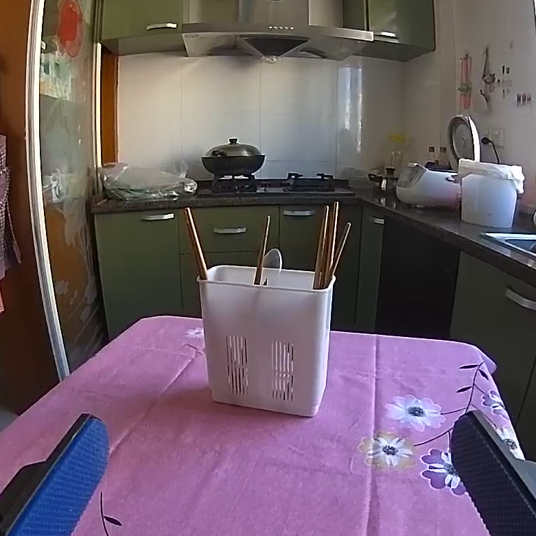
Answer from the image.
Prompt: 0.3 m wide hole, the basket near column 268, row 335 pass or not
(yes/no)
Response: Yes.

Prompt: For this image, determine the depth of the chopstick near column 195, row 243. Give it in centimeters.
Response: Around 43.3 cm.

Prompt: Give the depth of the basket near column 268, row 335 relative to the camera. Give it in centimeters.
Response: Around 45.0 cm.

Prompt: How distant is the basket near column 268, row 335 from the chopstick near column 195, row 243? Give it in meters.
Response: Around 0.124 m.

